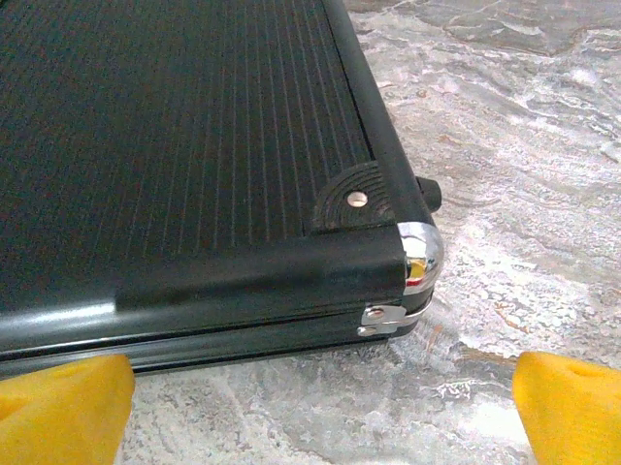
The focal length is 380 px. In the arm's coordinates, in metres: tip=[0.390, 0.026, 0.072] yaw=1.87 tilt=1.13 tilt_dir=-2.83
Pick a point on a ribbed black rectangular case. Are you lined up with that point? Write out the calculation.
Ribbed black rectangular case: at (176, 145)
Where the gripper would land if lowered vertically: (325, 427)
Error right in the picture ≈ -0.051 m
Error up in the picture ≈ 0.078 m
Picture right, in the arm's axes = (cos(yaw), sin(yaw)) = (cos(1.87), sin(1.87)) = (-0.295, 0.956)
Picture up, in the arm's axes = (-sin(yaw), cos(yaw)) = (-0.956, -0.295)
Move = error right · picture right + error up · picture up = -0.051 · (-0.295, 0.956) + 0.078 · (-0.956, -0.295) = (-0.060, -0.072) m
New position = tip + move = (0.390, 0.026) + (-0.060, -0.072) = (0.330, -0.046) m
Length of the move = √((-0.060)² + (-0.072)²) = 0.094 m
Lined up (within 0.02 m)? 0.094 ≥ 0.02, so no
